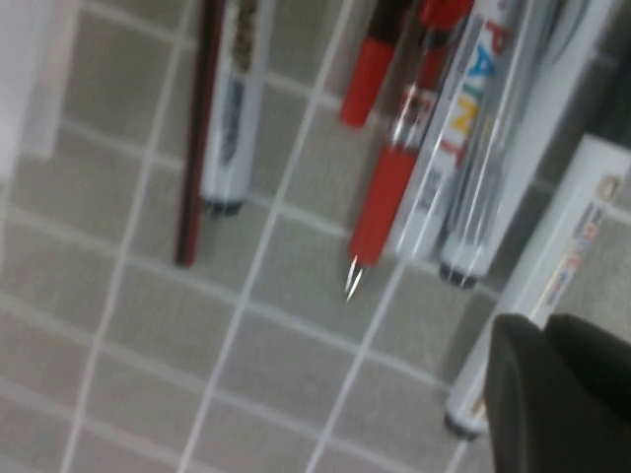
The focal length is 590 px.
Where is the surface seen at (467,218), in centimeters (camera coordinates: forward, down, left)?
(17.2, -0.7, -4.6)

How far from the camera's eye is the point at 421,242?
181 millimetres

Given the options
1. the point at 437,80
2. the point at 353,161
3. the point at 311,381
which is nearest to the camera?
the point at 437,80

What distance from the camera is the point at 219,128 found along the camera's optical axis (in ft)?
0.592

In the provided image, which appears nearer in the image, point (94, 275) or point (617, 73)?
point (617, 73)

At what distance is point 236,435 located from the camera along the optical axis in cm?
23.3

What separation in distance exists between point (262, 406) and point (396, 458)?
0.054 m

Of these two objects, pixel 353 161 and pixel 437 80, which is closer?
pixel 437 80

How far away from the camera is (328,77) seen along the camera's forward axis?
0.188 meters

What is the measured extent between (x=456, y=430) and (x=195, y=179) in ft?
0.409

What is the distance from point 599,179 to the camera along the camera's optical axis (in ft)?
0.552

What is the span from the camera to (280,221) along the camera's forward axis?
7.96 inches

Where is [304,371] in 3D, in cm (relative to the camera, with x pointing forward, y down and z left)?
(22.0, 4.7, 0.1)

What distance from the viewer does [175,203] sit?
208 millimetres

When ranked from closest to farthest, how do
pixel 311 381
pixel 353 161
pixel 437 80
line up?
pixel 437 80 → pixel 353 161 → pixel 311 381

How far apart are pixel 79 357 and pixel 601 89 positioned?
0.205 m

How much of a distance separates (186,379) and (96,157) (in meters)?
0.089

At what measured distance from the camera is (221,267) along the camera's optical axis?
8.35 inches

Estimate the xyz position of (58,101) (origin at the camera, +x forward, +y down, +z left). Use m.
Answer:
(0.204, -0.048, 0.085)

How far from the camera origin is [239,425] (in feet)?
0.760

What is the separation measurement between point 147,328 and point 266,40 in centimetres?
11.4

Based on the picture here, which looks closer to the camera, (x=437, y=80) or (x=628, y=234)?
(x=437, y=80)

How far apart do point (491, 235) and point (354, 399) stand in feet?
0.278
